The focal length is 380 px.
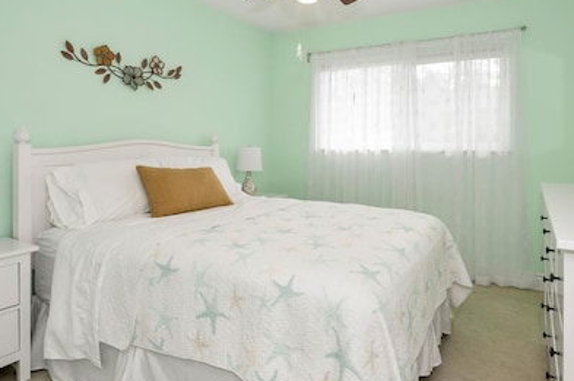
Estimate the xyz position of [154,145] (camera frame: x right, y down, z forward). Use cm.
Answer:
(-105, -37, 311)

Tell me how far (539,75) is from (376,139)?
5.05 ft

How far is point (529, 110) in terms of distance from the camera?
10.4 ft

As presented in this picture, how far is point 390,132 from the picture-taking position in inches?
149

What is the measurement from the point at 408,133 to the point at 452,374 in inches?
88.9

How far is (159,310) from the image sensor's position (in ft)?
5.52

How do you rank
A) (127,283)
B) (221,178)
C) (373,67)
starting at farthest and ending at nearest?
(373,67)
(221,178)
(127,283)

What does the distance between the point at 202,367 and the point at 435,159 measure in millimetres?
2845

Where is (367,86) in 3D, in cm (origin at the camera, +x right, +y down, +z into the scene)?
(85, -109, 388)

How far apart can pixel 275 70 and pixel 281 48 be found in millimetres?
260

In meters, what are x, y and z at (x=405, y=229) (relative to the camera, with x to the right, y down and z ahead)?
(0.64, 0.21, 2.03)

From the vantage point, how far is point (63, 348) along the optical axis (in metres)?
1.99

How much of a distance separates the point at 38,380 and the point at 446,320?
2332mm

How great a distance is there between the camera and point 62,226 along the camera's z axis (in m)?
2.34

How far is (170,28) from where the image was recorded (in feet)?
10.8

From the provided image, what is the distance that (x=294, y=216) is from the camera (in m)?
2.45

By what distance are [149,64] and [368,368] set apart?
2836 millimetres

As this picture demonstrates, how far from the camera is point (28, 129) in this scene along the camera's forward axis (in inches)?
97.4

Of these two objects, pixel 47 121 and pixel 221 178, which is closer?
pixel 47 121

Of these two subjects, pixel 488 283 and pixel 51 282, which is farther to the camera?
pixel 488 283

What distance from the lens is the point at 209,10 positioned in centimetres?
363

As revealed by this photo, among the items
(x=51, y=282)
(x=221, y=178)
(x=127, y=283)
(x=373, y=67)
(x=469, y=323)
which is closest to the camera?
(x=127, y=283)

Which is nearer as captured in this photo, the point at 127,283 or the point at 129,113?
the point at 127,283
